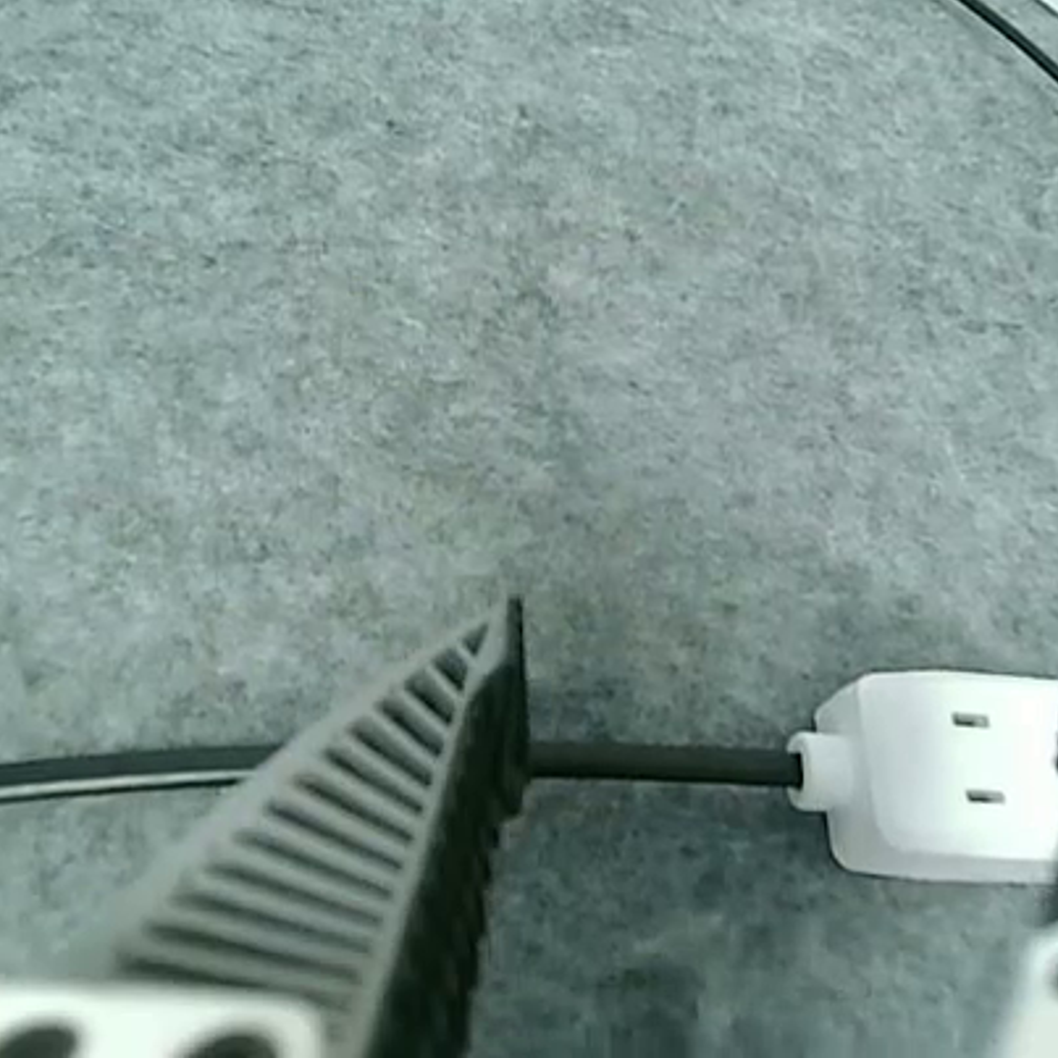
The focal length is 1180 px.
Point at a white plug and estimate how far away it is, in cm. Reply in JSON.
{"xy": [933, 781], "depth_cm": 17.9}
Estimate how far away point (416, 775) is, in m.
0.094
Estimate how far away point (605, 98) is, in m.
0.265
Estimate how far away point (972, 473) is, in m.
0.239
